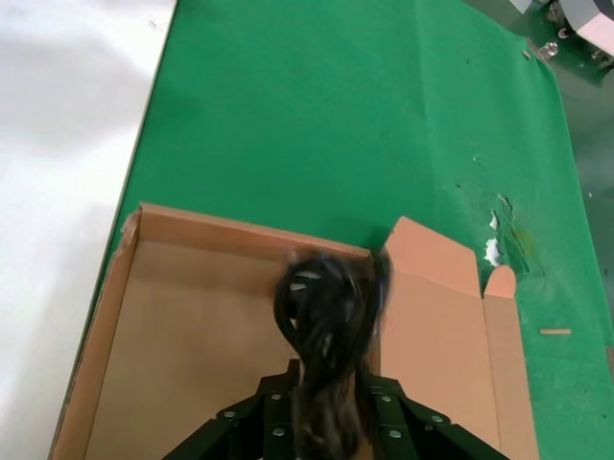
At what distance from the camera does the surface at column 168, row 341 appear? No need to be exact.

about 261 mm

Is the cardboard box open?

Yes, it's open.

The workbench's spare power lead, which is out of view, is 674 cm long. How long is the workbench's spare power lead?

The spare power lead is 674 cm long.

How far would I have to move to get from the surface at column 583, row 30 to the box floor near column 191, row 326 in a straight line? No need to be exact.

about 2783 mm

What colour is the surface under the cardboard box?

The surface under the box is green.

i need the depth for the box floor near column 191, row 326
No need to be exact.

about 271 mm

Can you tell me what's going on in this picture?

A gripper is holding a bundled black cable over an open cardboard box on a green surface.

